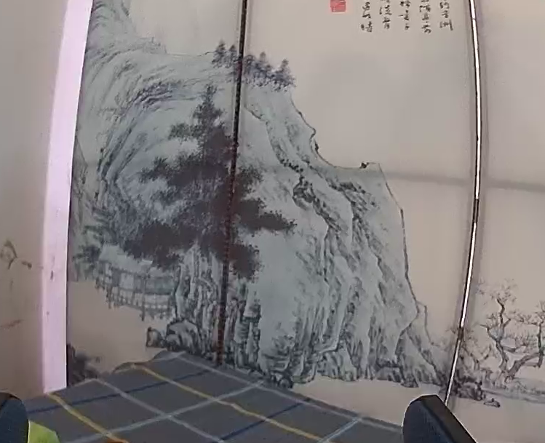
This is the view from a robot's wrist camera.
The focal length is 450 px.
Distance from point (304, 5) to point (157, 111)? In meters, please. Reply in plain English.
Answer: approx 0.423 metres
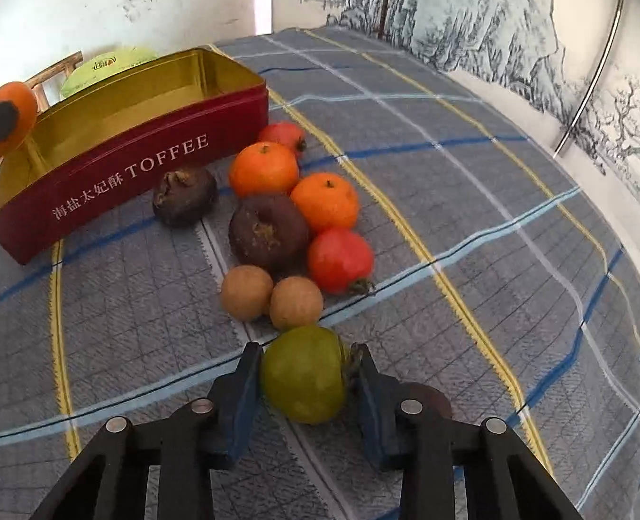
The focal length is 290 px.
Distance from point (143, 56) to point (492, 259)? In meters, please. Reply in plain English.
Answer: approx 0.433 metres
